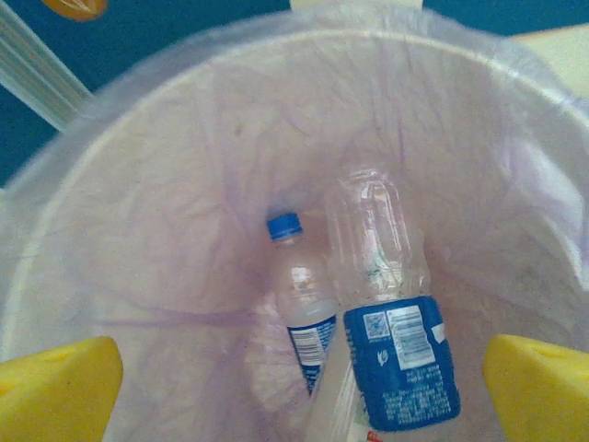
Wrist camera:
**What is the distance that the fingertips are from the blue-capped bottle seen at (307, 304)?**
8.9 in.

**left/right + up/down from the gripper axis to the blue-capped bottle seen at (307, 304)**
0.3 in right, 5.1 in down.

